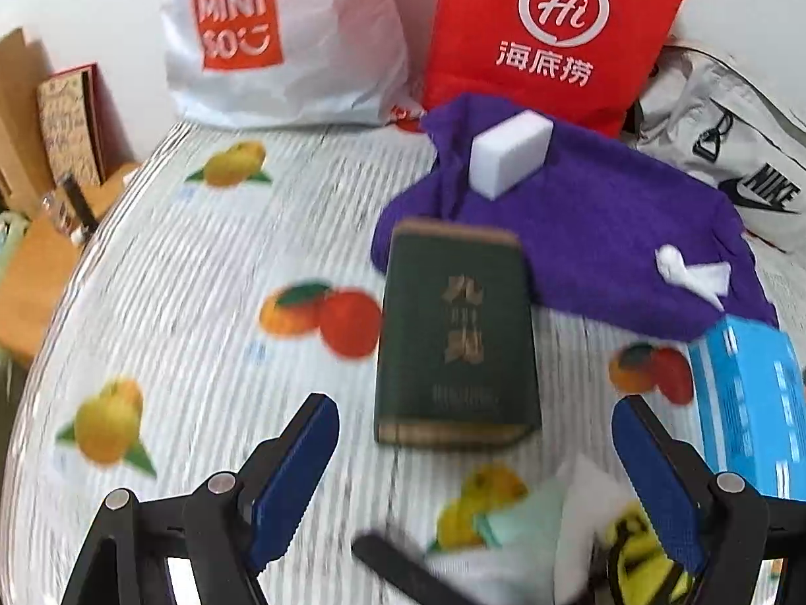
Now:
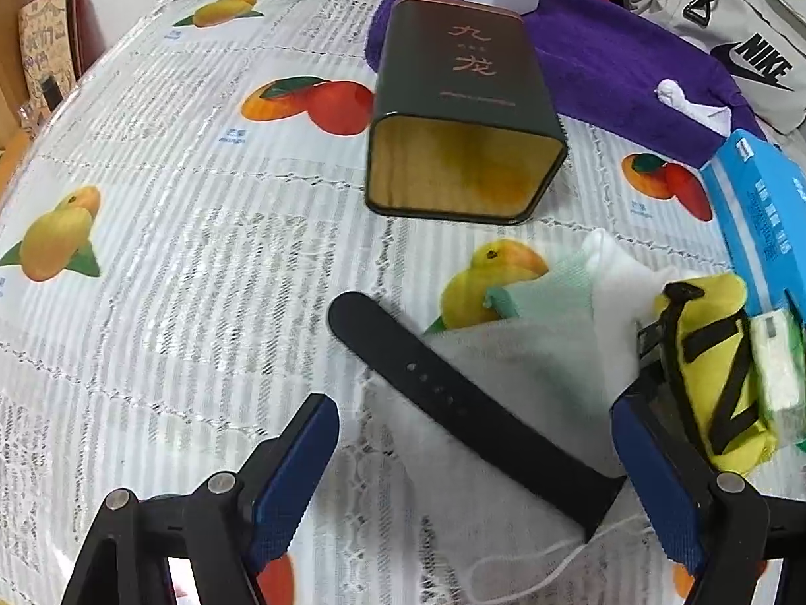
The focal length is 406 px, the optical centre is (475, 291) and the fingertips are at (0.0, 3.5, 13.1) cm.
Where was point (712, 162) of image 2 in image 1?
[700, 343]
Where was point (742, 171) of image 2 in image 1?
[724, 363]
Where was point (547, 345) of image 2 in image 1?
[517, 566]
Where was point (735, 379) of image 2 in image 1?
[672, 579]
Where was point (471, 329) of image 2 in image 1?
[460, 552]
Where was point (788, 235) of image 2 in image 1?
[753, 437]
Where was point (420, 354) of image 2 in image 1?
[420, 573]
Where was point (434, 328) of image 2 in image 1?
[431, 548]
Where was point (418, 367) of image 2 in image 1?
[418, 579]
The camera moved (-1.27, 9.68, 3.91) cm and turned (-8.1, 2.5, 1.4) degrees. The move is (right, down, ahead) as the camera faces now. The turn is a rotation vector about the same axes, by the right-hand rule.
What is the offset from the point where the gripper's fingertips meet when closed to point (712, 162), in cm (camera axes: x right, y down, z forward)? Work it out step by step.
Same point in image 1: (700, 343)
Lens distortion: too large to triangulate
Depth by eye ≈ 26.6 cm
Right of the camera ≈ 18.4 cm
Down from the camera ≈ -10.1 cm
Offset = (right, down, depth) - fingertips = (18.4, -10.1, 26.6) - (0.0, 3.5, 13.1) = (18.4, -13.6, 13.5) cm
Is that point where the fingertips would close? no
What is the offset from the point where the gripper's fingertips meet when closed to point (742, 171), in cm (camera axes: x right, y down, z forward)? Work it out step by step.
Same point in image 1: (724, 363)
Lens distortion: too large to triangulate
Depth by eye ≈ 23.3 cm
Right of the camera ≈ 18.9 cm
Down from the camera ≈ -8.5 cm
Offset = (right, down, depth) - fingertips = (18.9, -8.5, 23.3) - (0.0, 3.5, 13.1) = (18.9, -12.0, 10.2) cm
Is that point where the fingertips would close? no
